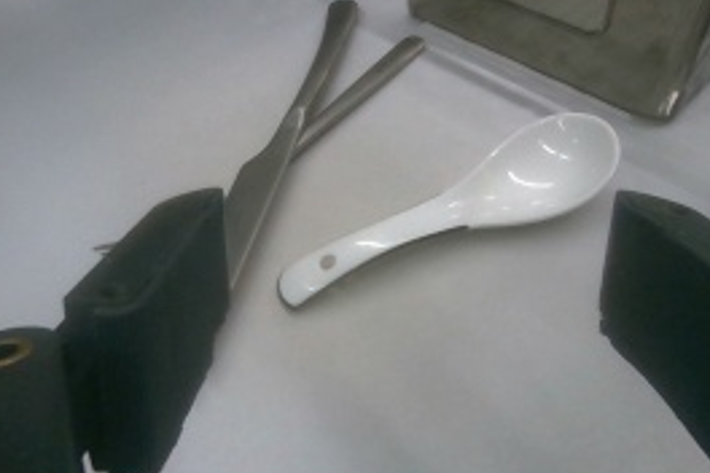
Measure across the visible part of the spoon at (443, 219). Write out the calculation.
Real span: about 13.5 cm
Opposite edges: (284, 300), (613, 135)
Span in pixels = sqrt((613 - 284)^2 + (300 - 135)^2) = 368 px
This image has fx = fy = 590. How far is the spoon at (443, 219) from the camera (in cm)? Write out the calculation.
Distance from the camera = focal length * real span / span in pixels = 590 * 13.5 / 368 = 21.6 cm
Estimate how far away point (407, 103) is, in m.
0.28
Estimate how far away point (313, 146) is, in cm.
26.2
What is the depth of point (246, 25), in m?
0.34
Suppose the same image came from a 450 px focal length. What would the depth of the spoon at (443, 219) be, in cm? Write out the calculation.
Distance from the camera = focal length * real span / span in pixels = 450 * 13.5 / 368 = 16.5 cm
